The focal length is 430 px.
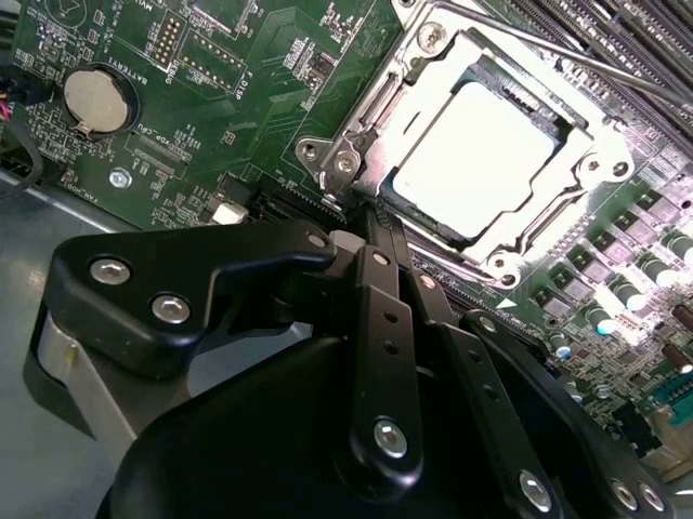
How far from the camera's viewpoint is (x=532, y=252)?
0.168m

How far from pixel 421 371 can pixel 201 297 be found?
0.163 feet

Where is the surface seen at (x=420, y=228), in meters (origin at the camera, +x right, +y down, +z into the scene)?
(0.028, -0.010, 0.157)

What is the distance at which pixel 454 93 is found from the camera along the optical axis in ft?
0.440

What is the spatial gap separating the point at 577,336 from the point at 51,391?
0.635ft

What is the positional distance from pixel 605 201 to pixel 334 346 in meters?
0.127

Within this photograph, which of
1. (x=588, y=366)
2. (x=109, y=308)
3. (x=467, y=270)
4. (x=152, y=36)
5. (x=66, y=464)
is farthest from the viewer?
(x=66, y=464)

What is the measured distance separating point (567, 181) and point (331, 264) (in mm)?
95

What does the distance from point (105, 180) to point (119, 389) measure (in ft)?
0.377

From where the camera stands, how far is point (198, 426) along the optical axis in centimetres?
6.1

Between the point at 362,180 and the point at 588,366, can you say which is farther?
the point at 588,366

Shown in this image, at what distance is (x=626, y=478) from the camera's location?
0.083 metres

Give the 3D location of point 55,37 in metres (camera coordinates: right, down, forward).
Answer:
(-0.092, -0.070, 0.134)

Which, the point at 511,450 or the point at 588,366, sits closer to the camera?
the point at 511,450

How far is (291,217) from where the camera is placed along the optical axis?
16.0 cm

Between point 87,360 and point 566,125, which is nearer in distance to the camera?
point 87,360

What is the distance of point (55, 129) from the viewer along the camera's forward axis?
0.488ft

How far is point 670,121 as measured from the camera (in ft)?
0.465

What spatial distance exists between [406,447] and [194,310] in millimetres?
43

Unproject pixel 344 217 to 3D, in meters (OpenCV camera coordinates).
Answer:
(0.000, -0.014, 0.162)

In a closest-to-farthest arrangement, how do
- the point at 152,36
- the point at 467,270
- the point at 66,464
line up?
the point at 152,36
the point at 467,270
the point at 66,464

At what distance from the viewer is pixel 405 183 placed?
147 millimetres

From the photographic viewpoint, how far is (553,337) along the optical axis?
7.40 inches
